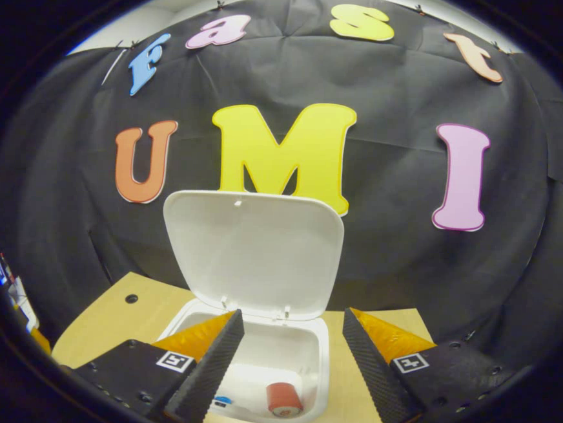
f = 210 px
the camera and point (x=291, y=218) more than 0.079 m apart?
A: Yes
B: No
A
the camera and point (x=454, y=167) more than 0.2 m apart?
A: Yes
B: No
A
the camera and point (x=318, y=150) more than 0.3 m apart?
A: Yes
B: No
A
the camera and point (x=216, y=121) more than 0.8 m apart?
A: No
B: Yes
A
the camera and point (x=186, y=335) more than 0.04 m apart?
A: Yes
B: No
A
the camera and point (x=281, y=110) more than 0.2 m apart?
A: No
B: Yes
B
